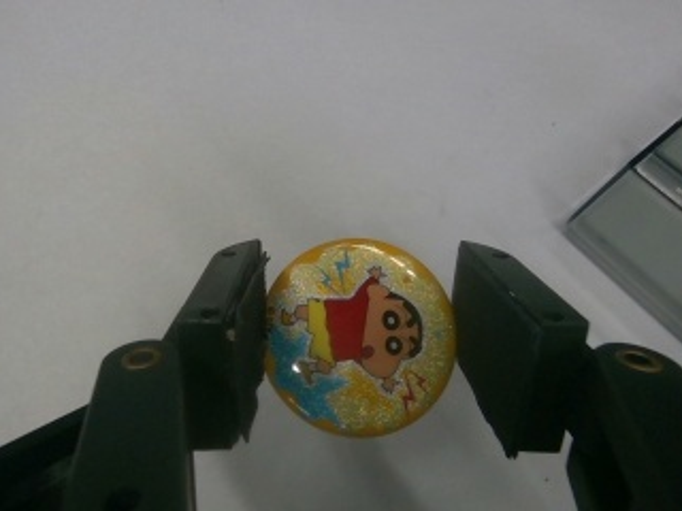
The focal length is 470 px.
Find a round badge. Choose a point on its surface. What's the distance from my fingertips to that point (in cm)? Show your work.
Where the fingertips would meet: at (349, 282), depth ~ 11.2 cm
Round badge: at (359, 307), depth ~ 8.8 cm
Ahead = object depth - fingertip depth = 8.8 - 11.2 = -2.4 cm
Right of the fingertips ~ 0.0 cm
Down from the fingertips ~ 0.3 cm
Total distance = sqrt(ahead**2 + right**2 + down**2) = sqrt((-2.4)**2 + 0.0**2 + 0.3**2) = 2.4 cm
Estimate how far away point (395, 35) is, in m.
0.23
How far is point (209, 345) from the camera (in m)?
0.07
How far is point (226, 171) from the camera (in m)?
0.18
